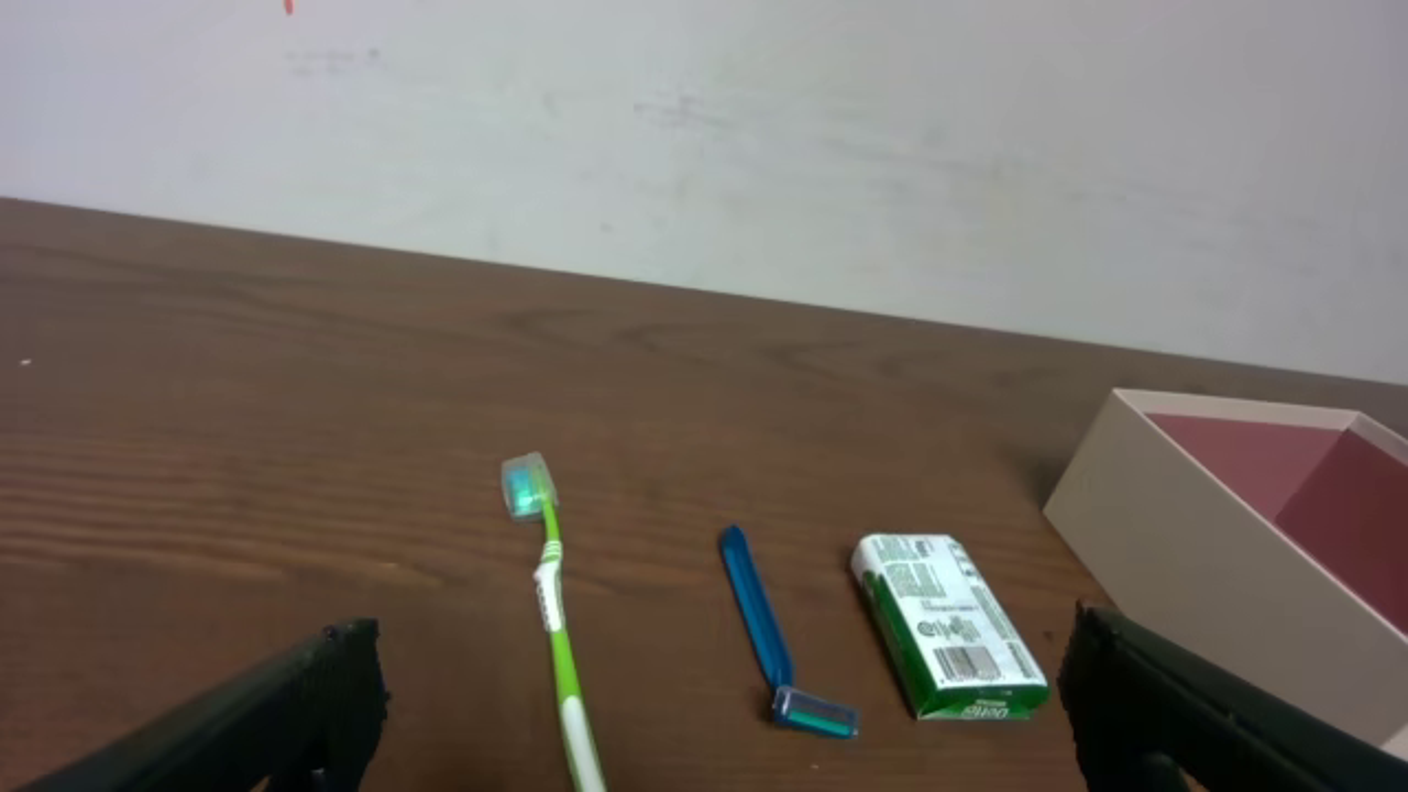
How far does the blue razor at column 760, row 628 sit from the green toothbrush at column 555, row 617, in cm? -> 8.7 centimetres.
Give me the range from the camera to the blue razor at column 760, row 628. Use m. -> 0.309 metres.
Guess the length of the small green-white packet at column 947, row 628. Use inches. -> 3.4 inches.
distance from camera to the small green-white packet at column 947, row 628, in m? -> 0.303 metres.
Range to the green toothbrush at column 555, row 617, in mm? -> 291 millimetres.
